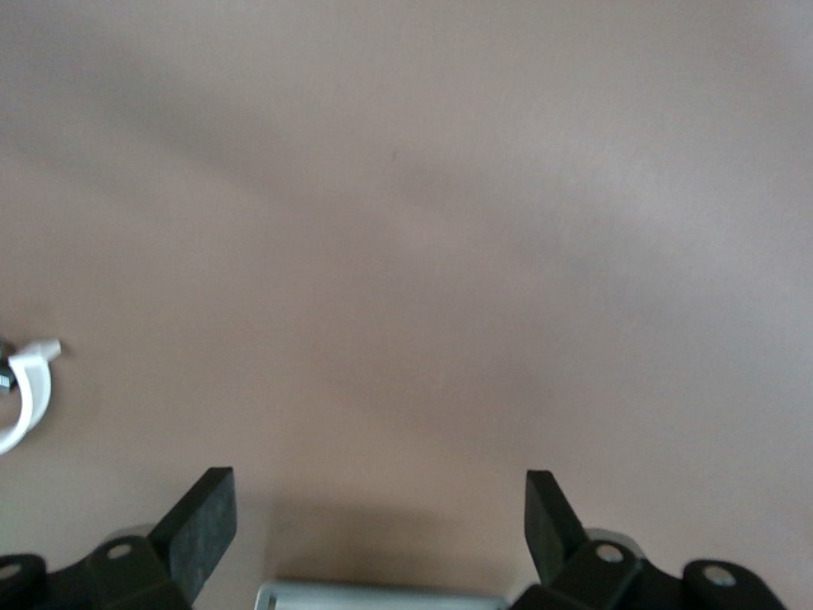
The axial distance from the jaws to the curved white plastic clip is 21.2 cm.
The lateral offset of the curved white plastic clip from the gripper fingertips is 28.3 cm left.
